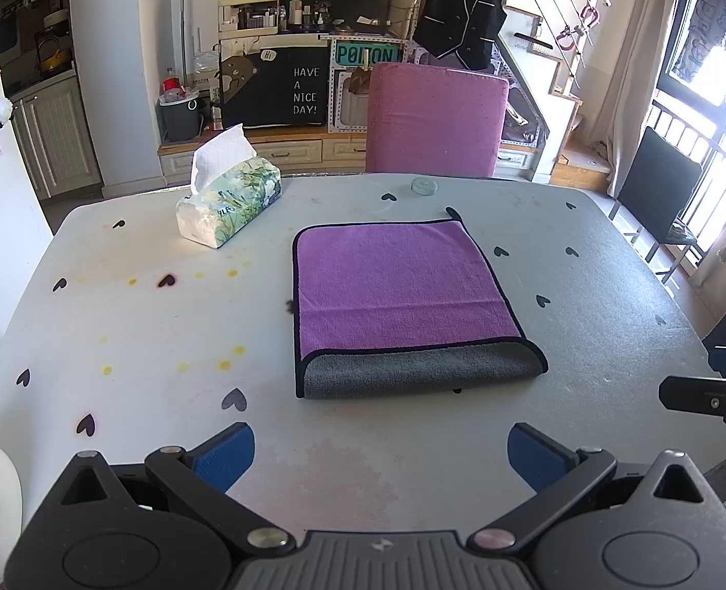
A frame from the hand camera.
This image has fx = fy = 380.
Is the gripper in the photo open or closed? The gripper is open.
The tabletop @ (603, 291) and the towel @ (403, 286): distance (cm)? 35.8 cm
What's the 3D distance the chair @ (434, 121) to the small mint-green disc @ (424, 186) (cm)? 136.0 cm
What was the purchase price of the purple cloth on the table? The photo cannot show this.
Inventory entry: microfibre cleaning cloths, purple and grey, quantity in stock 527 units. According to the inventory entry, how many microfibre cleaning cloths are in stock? The inventory entry records 527 units in stock.
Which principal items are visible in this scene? The scene shows a table with heart-shaped markings, a purple and grey cloth, a tissue pack, chairs, a letter board and parts of a gripper.
